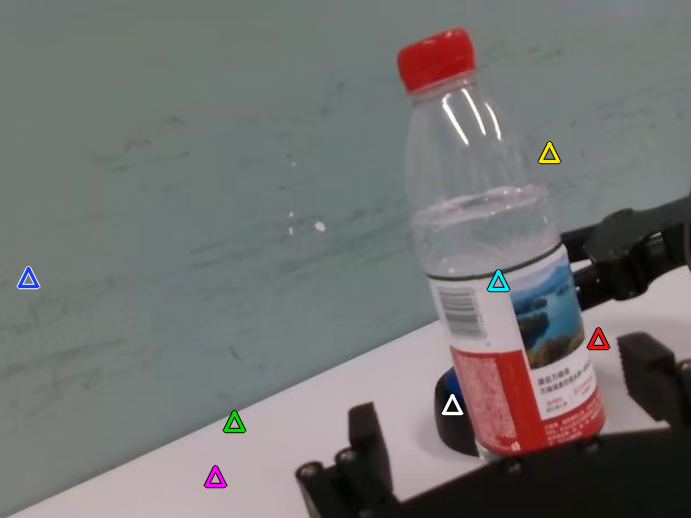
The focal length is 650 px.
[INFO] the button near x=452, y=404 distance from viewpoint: 39.5 cm
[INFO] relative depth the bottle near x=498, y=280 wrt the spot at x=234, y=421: -26.2 cm
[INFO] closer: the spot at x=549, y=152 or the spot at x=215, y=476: the spot at x=215, y=476
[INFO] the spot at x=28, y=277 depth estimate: 48.1 cm
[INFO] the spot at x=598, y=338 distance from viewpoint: 49.7 cm
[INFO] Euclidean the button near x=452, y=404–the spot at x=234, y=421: 21.9 cm
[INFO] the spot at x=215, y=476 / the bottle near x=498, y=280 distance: 28.1 cm
